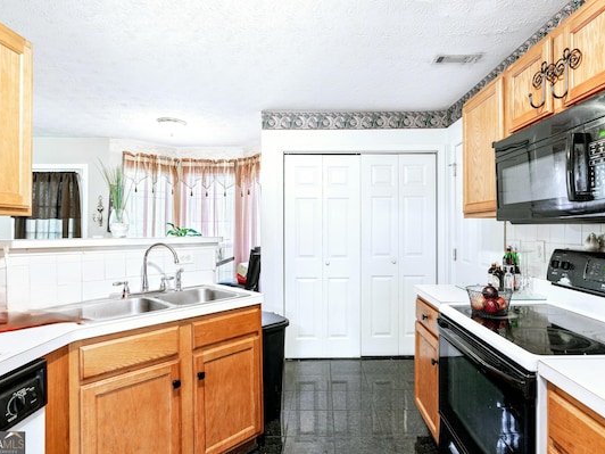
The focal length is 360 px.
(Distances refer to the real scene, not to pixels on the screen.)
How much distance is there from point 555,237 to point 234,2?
203 centimetres

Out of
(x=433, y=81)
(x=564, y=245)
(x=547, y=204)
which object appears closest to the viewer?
(x=547, y=204)

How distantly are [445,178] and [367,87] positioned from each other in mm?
1162

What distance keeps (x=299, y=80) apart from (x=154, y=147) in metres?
2.95

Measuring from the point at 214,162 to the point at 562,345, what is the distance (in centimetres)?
464

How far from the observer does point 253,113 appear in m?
3.52

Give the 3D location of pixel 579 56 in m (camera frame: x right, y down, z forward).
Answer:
(1.05, -0.64, 1.30)

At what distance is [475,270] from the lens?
110 inches

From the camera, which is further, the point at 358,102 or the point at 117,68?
the point at 358,102

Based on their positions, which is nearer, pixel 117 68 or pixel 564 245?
pixel 564 245

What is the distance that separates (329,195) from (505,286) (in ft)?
5.85

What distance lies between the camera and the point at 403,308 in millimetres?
3437

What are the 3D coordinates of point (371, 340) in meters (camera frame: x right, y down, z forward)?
(0.67, 1.10, 3.44)

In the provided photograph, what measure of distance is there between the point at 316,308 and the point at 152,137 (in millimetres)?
2928

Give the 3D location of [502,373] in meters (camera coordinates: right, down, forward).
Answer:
(0.67, 0.49, 1.16)

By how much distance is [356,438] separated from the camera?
215 cm

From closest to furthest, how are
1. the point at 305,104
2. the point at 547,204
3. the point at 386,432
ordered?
the point at 547,204 → the point at 386,432 → the point at 305,104

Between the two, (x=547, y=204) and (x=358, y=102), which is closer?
(x=547, y=204)

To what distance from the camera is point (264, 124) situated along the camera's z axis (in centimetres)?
344

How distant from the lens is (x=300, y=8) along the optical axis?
1.78 meters

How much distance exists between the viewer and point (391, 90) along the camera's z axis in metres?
2.85

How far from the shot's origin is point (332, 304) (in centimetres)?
346

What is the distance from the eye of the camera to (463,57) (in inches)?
90.1
